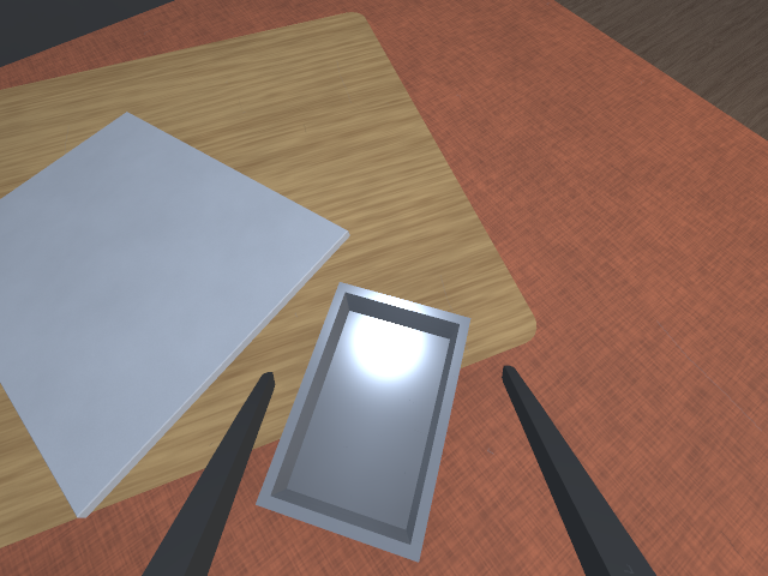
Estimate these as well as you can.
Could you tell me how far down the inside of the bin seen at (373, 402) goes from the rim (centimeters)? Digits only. 3.2
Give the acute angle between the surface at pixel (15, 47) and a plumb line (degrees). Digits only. 0
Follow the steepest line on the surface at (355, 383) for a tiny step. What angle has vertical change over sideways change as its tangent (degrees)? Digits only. 0
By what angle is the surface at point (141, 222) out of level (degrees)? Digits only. 13
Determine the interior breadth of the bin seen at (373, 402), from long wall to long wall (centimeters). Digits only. 6.9
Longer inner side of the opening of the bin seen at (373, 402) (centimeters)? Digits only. 10.9
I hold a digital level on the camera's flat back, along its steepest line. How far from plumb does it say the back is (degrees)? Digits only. 67
